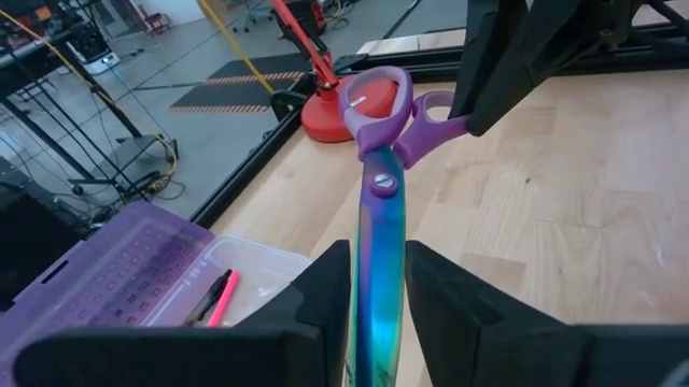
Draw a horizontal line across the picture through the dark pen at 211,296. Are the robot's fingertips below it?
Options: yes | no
no
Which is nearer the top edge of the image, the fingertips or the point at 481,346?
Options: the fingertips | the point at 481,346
the fingertips
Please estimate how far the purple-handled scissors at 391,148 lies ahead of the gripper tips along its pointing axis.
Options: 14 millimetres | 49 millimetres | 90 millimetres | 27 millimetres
49 millimetres
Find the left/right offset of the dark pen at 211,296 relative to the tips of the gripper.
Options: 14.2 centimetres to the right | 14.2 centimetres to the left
14.2 centimetres to the left
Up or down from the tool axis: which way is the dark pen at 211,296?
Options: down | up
down
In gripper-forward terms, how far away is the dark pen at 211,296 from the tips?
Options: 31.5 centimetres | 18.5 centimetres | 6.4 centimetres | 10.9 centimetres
18.5 centimetres
